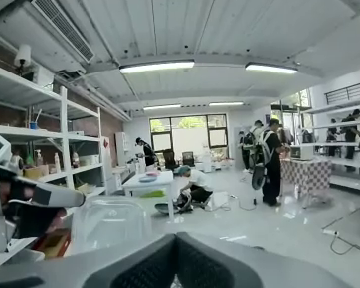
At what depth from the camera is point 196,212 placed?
248.2 centimetres

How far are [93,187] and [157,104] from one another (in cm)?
334.9

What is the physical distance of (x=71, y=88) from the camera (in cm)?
246.6

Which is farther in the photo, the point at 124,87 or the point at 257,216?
the point at 124,87

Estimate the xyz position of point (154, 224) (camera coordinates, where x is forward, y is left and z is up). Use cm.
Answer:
(213.7, 39.5, -125.4)

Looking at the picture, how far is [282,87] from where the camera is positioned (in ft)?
13.82

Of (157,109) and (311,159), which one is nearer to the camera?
(311,159)

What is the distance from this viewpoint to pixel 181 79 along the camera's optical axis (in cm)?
367.9

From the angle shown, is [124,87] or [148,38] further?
[124,87]

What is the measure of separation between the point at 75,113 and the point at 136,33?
5.013ft

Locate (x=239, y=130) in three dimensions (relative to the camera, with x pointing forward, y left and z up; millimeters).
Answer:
(5106, -2070, 490)

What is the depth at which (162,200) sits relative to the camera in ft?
5.65

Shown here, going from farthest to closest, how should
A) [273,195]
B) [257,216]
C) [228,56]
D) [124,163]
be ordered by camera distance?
[124,163] → [228,56] → [273,195] → [257,216]

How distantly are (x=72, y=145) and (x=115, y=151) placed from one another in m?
2.34

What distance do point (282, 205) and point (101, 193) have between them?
10.559 ft

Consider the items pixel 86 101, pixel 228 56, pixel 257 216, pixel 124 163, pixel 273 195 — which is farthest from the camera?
pixel 124 163

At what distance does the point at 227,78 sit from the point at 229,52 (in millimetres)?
1109

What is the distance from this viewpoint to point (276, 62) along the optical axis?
2827mm

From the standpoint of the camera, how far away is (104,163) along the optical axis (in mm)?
2542

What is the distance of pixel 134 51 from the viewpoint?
2.38 meters

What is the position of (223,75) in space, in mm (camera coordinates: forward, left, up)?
(3560, -1074, 1705)

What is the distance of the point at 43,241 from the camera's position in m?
1.08

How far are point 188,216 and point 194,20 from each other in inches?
117.87
